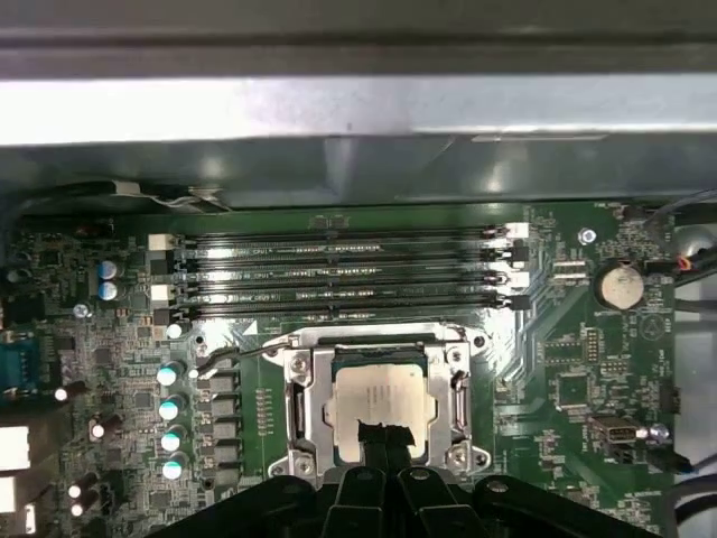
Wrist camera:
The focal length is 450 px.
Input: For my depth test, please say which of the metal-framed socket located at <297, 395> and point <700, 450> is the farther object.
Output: Farther: point <700, 450>
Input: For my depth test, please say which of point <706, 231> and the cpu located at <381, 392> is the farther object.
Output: Farther: point <706, 231>
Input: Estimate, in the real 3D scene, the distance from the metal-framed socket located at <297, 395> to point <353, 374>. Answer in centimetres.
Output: It comes to 2.7 centimetres.
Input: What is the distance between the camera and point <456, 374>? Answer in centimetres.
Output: 20.1 centimetres or so.
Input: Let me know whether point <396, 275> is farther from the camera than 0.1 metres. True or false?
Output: true
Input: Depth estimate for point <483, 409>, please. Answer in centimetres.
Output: About 20.8 centimetres.
